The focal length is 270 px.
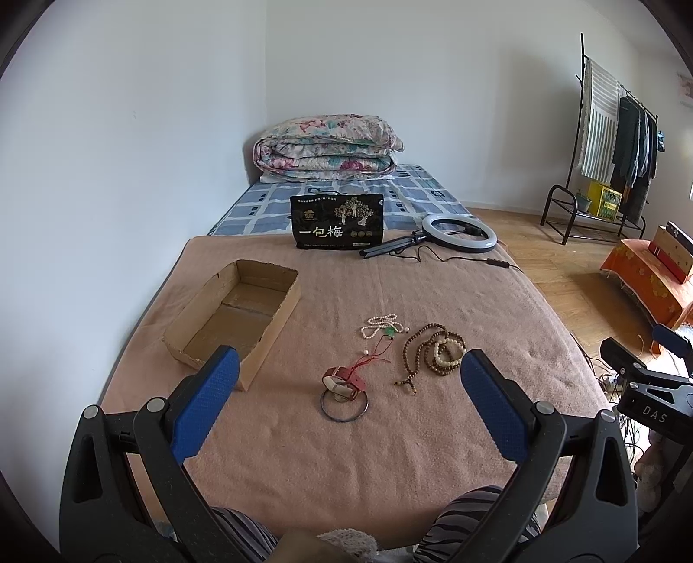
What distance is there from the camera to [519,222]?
5.787 feet

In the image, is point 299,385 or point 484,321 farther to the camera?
point 484,321

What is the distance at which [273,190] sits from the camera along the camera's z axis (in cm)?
118.5

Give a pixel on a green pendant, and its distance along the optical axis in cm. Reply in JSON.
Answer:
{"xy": [390, 331], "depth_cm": 48.3}

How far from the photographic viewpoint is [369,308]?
53.4 cm

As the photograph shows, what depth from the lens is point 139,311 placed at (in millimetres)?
484

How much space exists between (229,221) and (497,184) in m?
1.92

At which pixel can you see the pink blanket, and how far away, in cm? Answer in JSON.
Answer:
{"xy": [390, 433], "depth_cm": 32.3}

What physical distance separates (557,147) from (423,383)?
2364 millimetres

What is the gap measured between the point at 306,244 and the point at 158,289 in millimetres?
422

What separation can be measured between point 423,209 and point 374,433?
2.825 feet

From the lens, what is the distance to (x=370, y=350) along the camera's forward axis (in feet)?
1.47

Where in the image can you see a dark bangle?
(345, 406)

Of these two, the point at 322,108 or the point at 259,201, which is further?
the point at 322,108

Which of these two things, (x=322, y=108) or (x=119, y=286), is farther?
(x=322, y=108)

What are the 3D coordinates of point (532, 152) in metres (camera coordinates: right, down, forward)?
(1.492, -0.970, 1.608)

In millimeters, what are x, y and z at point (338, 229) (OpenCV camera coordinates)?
(-23, -113, 683)

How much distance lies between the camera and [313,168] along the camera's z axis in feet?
4.10

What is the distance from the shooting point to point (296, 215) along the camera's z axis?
0.67 metres

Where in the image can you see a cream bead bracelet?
(448, 351)

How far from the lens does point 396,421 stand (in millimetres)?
338
